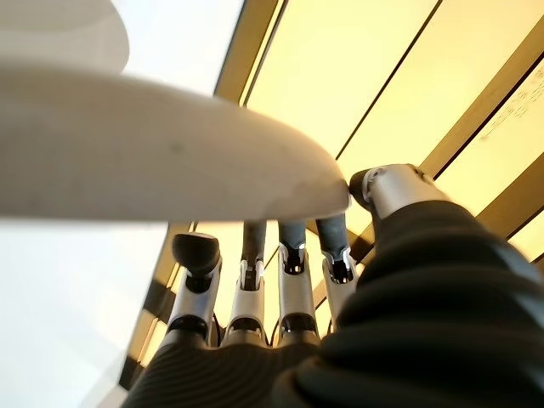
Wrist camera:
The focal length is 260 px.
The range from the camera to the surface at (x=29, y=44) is 22.3 centimetres.
